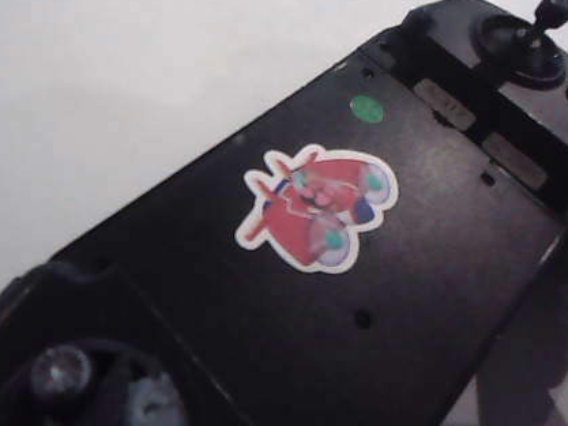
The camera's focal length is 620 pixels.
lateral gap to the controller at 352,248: Right: 4.7 centimeters.
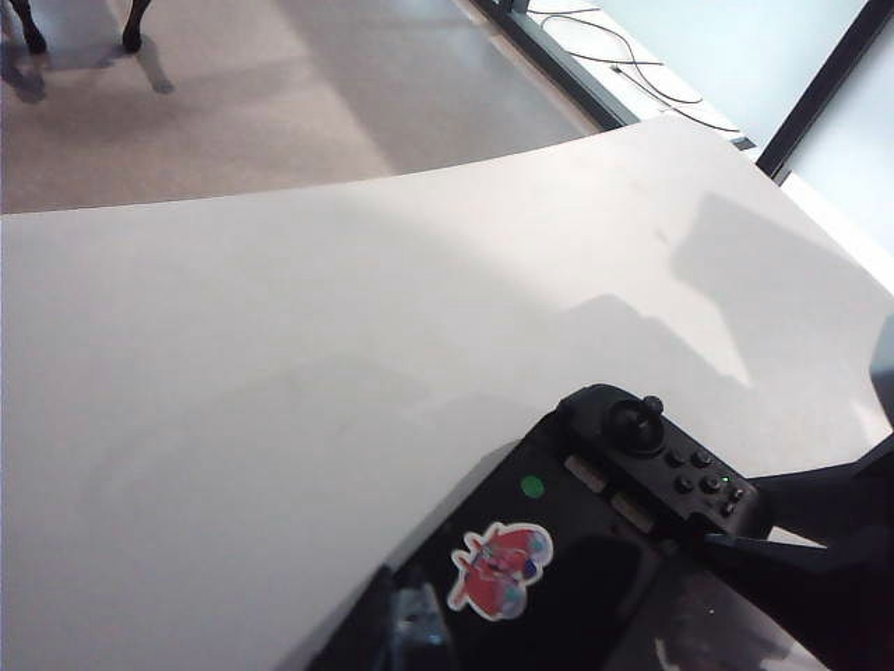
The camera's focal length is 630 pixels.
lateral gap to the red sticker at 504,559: Right: 2.7 centimeters.
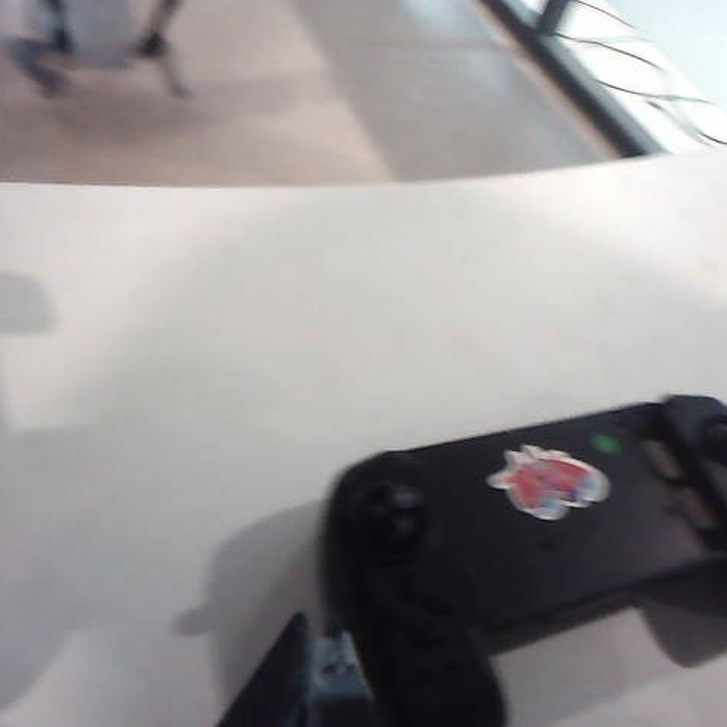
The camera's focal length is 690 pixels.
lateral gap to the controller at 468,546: Right: 4.2 centimeters.
